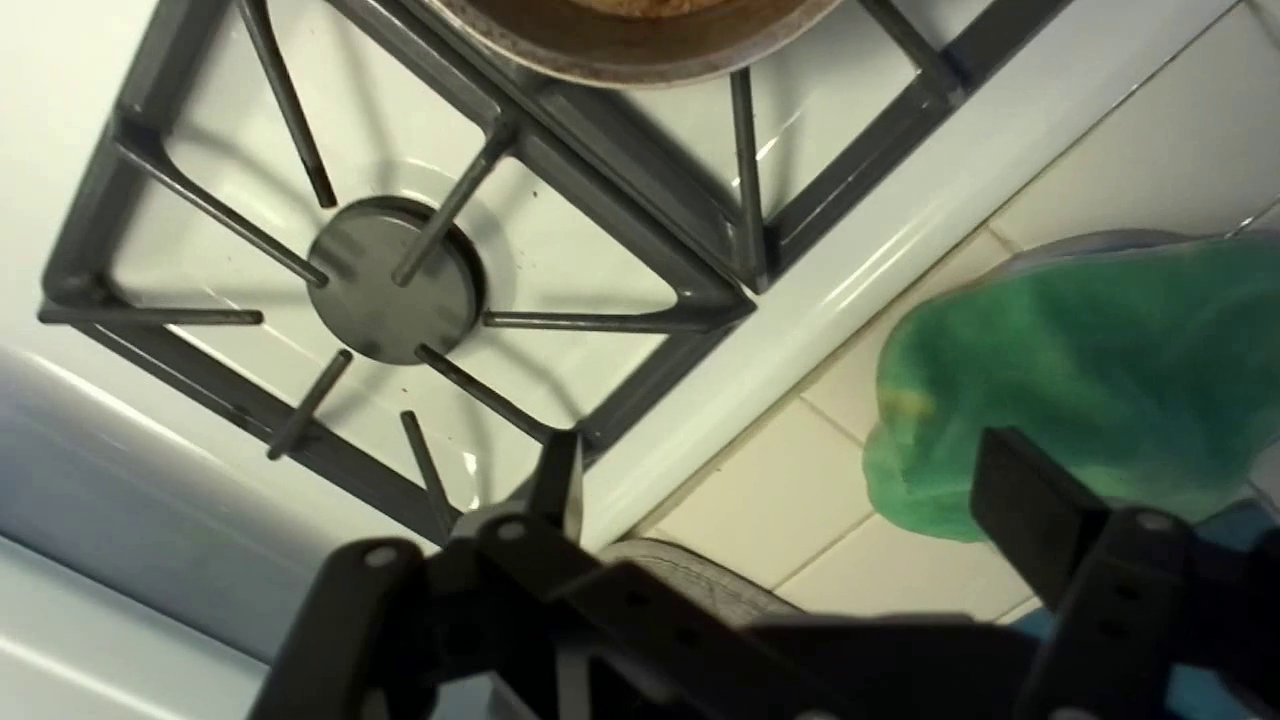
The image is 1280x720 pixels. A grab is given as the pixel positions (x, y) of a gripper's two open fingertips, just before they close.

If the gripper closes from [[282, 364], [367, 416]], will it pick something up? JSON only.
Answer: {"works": true}

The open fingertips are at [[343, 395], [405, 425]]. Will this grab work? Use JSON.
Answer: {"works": false, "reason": "finger_hits_object"}

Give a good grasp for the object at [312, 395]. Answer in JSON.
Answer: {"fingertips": [[299, 373], [349, 408]]}

